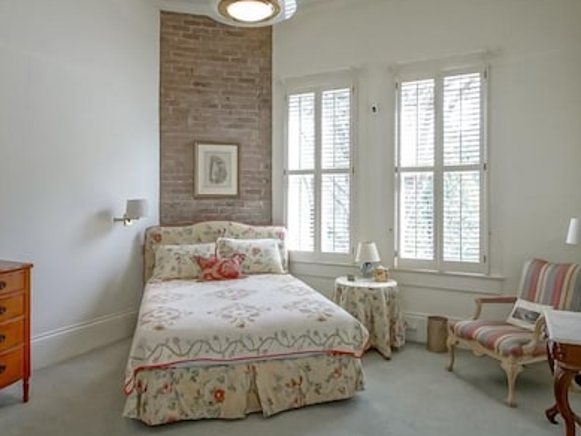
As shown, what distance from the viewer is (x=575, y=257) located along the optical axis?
377 centimetres

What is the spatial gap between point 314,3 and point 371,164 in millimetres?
1860

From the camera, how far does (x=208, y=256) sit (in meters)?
4.36

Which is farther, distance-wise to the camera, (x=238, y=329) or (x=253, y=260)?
(x=253, y=260)

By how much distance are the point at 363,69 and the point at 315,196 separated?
1.42 metres

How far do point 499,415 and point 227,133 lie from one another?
3637mm

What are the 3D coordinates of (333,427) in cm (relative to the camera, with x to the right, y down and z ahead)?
(26, 126, 282)

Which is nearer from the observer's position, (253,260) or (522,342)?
(522,342)

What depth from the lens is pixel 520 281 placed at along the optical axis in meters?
3.92

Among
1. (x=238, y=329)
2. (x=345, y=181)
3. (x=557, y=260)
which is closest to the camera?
(x=238, y=329)

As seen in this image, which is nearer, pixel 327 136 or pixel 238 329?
pixel 238 329

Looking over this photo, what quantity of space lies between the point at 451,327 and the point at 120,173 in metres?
3.33

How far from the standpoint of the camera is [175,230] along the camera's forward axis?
467cm

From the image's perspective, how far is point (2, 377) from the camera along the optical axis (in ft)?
9.94

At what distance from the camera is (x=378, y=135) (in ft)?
14.9

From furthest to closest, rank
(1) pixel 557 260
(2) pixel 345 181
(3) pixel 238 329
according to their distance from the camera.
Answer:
(2) pixel 345 181 > (1) pixel 557 260 > (3) pixel 238 329

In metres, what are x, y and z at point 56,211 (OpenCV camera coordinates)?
(-1.98, -0.06, 3.87)

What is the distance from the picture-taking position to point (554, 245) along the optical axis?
384 centimetres

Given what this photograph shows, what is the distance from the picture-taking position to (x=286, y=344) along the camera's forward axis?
9.82 feet

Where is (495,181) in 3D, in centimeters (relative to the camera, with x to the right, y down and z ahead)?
(185, -34, 404)

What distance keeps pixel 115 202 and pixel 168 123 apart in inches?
41.3

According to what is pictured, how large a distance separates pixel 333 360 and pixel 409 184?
2039mm

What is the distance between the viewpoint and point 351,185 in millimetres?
4681
